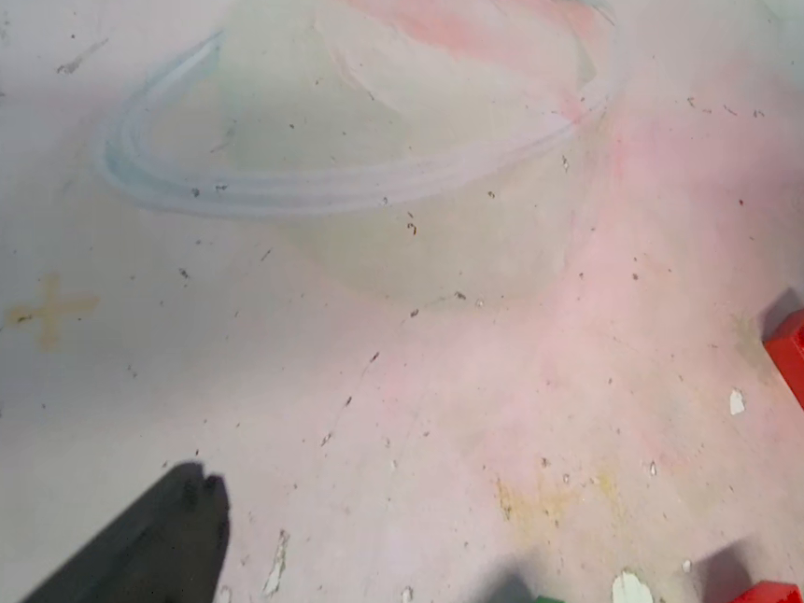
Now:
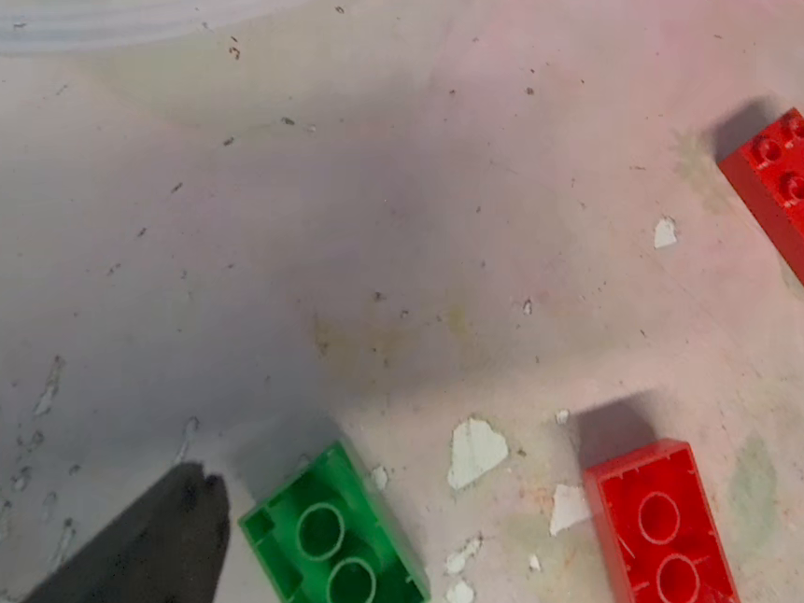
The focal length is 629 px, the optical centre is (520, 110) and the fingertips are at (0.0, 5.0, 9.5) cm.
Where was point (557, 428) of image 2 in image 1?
[685, 577]
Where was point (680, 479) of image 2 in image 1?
out of view
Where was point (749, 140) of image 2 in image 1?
[792, 328]
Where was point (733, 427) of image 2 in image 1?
[797, 566]
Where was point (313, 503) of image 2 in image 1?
out of view
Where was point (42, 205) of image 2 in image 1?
[255, 373]
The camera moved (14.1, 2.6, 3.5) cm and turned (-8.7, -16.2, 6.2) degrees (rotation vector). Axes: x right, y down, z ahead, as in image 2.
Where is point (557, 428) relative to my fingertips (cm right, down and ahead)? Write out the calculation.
In image 1: (685, 577)
Lens distortion: small
With the camera's turn undone = (685, 577) rotated by (8.7, 16.2, -6.2) degrees = (917, 461)
Shift in x = 917 - 557 = 360 px
Pixels from centre = 917 - 520 = 397 px
Depth = (focal length * move right - pixels from centre * move ahead) / shift = (629 * 14.1 - 397 * 3.5) / 360 = (8868.9 - 1389.5) / 360 = 7479.4 / 360 = 20.8 cm
Right of the camera: about 1.3 cm
Down from the camera: about 9.8 cm
From the fingertips = (right, down, depth) - fingertips = (1.3, 9.8, 20.8) - (0.0, 5.0, 9.5) = (1.3, 4.8, 11.3) cm
Is that point where the fingertips would close? no
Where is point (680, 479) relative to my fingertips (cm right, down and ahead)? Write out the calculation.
In image 1: out of view, so can't triangulate
Estimated depth: about 19.3 cm
Right of the camera: about 4.9 cm
Down from the camera: about 10.6 cm
From the fingertips = (right, down, depth) - fingertips = (4.9, 10.6, 19.3) - (0.0, 5.0, 9.5) = (4.9, 5.6, 9.8) cm
Is that point where the fingertips would close? no
